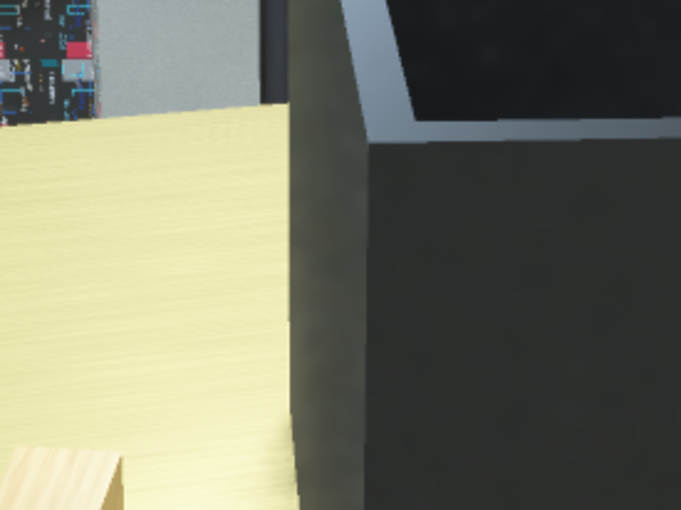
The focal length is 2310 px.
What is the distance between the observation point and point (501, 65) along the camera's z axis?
2.267 ft

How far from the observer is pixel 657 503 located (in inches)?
16.39

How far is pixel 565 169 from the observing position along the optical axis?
0.386 metres

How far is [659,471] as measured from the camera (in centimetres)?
41.3

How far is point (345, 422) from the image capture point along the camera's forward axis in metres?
0.459
